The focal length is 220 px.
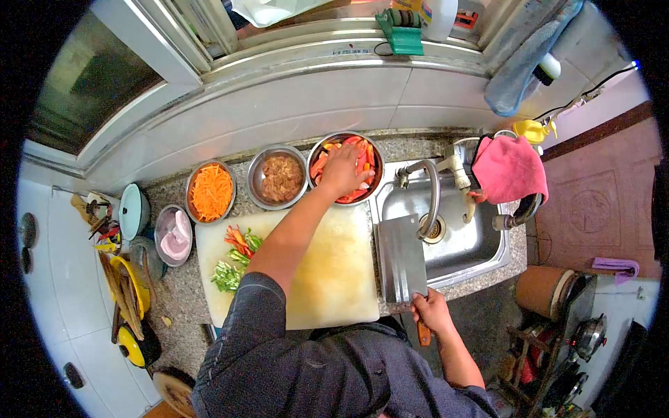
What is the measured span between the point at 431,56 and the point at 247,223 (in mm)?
631

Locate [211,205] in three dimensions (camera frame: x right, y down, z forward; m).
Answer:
(-0.397, -0.017, 0.559)

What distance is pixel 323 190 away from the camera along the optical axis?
456 mm

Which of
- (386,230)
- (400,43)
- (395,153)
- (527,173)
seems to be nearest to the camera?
(400,43)

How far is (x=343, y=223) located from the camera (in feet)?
1.924

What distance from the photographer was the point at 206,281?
1.871ft

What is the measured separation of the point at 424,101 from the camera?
58.7 cm

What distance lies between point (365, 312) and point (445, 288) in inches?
10.32

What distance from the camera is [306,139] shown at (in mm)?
586

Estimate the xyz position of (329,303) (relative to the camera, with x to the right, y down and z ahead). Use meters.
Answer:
(-0.038, 0.251, 0.549)

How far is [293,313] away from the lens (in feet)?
1.772

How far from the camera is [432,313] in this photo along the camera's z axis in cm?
38.7

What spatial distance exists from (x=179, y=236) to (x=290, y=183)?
438mm

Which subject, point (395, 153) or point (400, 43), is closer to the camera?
point (400, 43)

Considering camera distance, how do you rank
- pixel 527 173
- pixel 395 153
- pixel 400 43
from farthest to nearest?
pixel 395 153
pixel 527 173
pixel 400 43

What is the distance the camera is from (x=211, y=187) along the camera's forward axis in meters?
0.551

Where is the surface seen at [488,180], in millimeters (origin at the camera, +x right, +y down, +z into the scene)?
(354, -77, 432)

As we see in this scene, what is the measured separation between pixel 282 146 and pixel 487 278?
785mm

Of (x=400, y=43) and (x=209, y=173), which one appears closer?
(x=400, y=43)

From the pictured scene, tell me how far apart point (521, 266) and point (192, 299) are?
123.6 centimetres

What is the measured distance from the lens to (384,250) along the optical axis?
1.712 ft

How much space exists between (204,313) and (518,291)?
2173 millimetres
